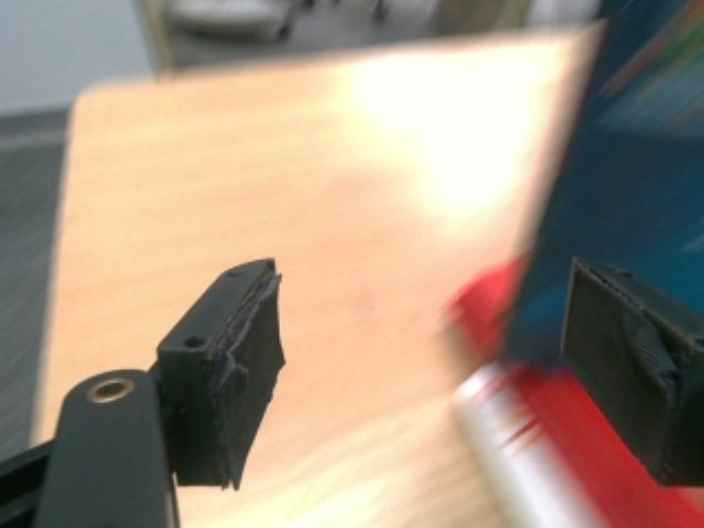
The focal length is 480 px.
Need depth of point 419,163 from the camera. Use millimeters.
337 mm
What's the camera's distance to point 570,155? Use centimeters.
13.1 cm
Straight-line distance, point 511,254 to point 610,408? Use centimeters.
20.6 cm
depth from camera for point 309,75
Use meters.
0.423 m
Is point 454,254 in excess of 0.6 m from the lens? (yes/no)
no
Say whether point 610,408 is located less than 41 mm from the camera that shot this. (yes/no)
no
